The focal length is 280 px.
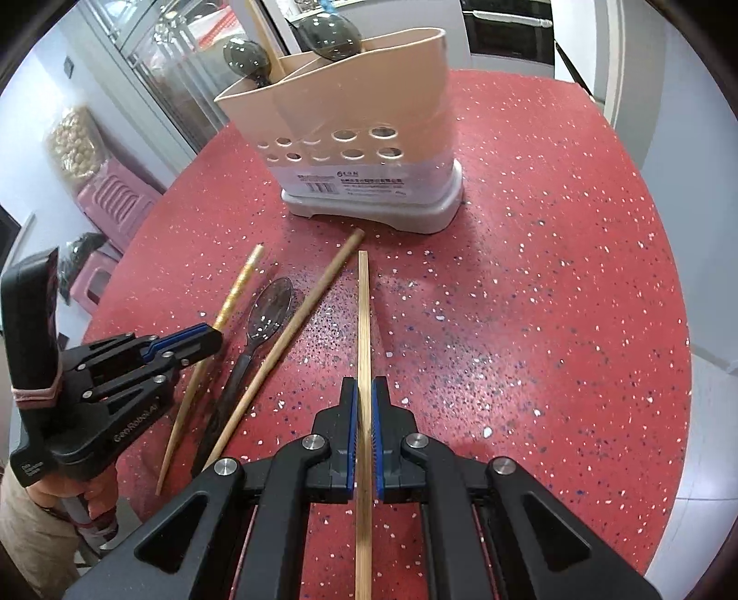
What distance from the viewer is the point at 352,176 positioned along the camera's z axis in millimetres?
174

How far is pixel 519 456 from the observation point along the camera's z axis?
119 mm

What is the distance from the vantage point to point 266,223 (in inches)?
10.30

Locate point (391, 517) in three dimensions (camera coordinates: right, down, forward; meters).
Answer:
(0.016, 0.109, 0.125)

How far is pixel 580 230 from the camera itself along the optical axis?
160 mm

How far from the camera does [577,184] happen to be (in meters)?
0.18

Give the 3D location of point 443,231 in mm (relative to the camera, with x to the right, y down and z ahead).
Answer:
(59, -61, 195)

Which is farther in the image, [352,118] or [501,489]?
[352,118]

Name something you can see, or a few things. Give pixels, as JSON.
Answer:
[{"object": "plain chopstick", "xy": [362, 319]}]

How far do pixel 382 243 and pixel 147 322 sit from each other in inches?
10.96

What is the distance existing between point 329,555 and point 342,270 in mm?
193

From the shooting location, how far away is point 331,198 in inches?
8.28

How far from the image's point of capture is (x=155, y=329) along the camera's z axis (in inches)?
9.92

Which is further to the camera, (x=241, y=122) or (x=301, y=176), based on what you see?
(x=301, y=176)

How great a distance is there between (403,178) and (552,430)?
0.562ft

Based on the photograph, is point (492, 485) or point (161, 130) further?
point (161, 130)

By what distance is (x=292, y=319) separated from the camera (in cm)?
19.5

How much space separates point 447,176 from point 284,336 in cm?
15.6
